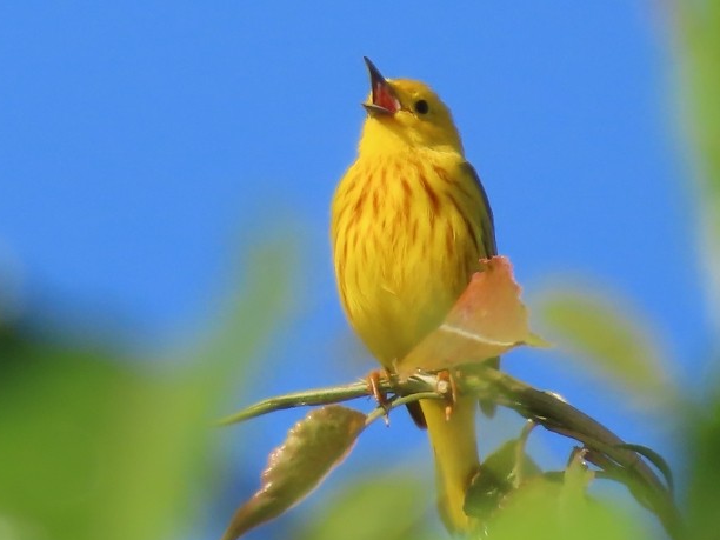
Prompt: How far away does the branch sit from the point where this was shot?
A. 19 inches
B. 168 inches
C. 81 inches
D. 40 inches
Response: A. 19 inches

Prompt: Is the point at (282,481) farther from the camera than the point at (165,465), or is it the other way around?
A. the point at (165,465)
B. the point at (282,481)
Response: B. the point at (282,481)

Prompt: I want to know how far the point at (1,441) is from the camera.
A. 25 inches
B. 14 inches
C. 7 inches
Response: B. 14 inches

Prompt: depth from camera for the point at (177,493)
A. 13 inches
B. 6 inches
Response: A. 13 inches

